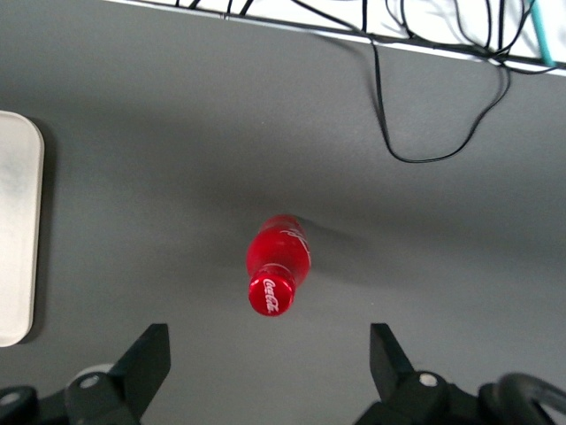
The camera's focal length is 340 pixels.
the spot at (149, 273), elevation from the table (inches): 0.0
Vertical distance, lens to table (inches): 14.8
